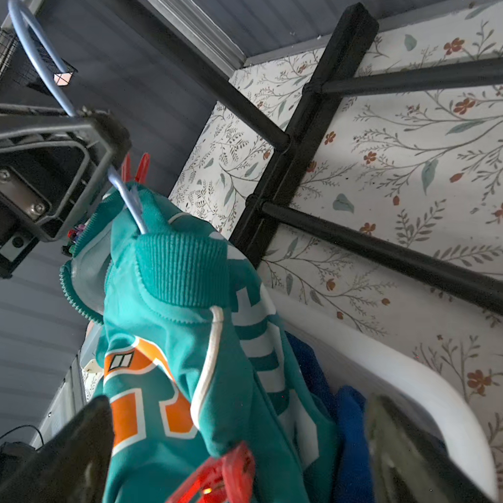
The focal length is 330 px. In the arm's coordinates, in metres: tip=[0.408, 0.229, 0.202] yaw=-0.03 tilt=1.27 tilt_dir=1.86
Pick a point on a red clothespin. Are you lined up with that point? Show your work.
Red clothespin: at (224, 478)
Where the gripper would land if lowered vertically: (466, 467)
Gap right in the image ≈ -0.039 m
Gap up in the image ≈ -0.011 m
Image right, in the arm's axes = (cos(yaw), sin(yaw)) = (cos(-0.03), sin(-0.03)) = (1.000, -0.030)
Image up, in the arm's axes = (-sin(yaw), cos(yaw)) = (0.030, 1.000)
Move = gap right × image right + gap up × image up = -0.039 × (1.000, -0.030) + (-0.011) × (0.030, 1.000) = (-0.039, -0.010) m
Goal = tip + move = (0.408, 0.229) + (-0.039, -0.010) = (0.369, 0.219) m
Length of the move = √((-0.039)² + (-0.010)²) = 0.040 m
Lined up (within 0.02 m)? 0.040 ≥ 0.02, so no
